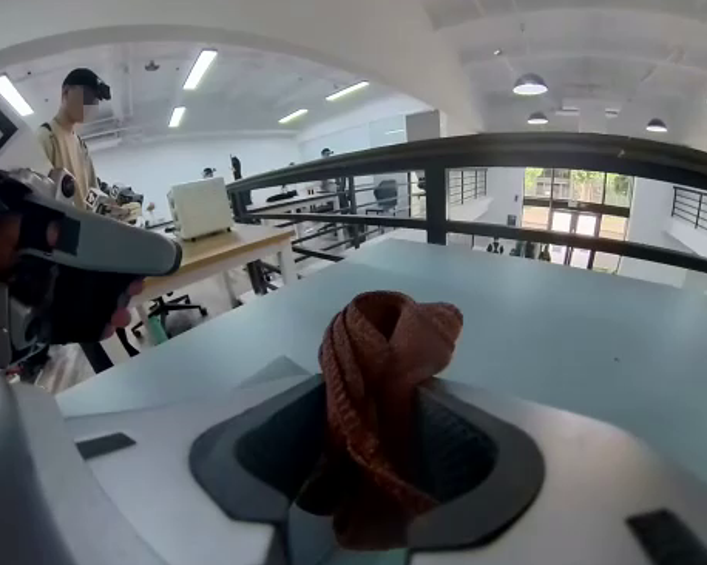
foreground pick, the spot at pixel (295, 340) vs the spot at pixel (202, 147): The spot at pixel (295, 340).
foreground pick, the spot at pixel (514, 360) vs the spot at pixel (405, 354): The spot at pixel (405, 354).
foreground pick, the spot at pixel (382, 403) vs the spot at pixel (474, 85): The spot at pixel (382, 403).
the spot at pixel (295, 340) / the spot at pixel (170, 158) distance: 238.1 in.
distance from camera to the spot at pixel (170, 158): 156.0 in.
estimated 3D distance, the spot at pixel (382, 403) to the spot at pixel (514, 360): 7.1 in.
